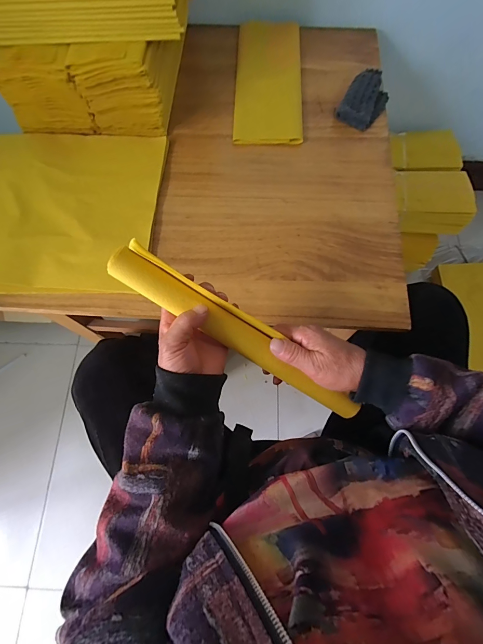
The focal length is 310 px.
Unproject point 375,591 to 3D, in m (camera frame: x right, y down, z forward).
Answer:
(0.080, 0.161, 0.185)

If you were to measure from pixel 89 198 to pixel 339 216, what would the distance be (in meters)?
0.409

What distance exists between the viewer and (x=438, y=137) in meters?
0.797

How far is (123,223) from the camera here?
0.497m

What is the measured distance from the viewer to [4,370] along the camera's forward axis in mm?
886

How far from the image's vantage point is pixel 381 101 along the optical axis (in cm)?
55.9

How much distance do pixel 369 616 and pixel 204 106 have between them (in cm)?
71.1

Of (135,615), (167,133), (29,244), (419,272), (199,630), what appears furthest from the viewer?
(419,272)

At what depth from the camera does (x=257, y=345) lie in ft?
1.084

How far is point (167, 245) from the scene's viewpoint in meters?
0.487

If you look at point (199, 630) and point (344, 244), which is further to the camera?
point (344, 244)

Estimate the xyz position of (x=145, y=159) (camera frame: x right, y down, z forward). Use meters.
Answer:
(-0.165, -0.278, 0.530)

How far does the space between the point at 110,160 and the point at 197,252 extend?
236mm

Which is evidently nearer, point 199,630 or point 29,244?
point 199,630

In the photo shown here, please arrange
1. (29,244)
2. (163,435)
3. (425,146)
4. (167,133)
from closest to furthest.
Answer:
(163,435) < (29,244) < (167,133) < (425,146)

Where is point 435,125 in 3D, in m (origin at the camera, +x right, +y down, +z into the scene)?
(0.707, -0.712, 1.122)

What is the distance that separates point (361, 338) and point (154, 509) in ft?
1.500

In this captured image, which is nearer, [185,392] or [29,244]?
[185,392]

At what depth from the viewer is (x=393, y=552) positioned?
7.97 inches

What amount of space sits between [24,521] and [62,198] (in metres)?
0.813

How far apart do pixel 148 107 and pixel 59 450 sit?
837 millimetres

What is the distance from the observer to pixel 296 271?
18.34 inches

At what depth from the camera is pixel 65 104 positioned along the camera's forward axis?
507 mm
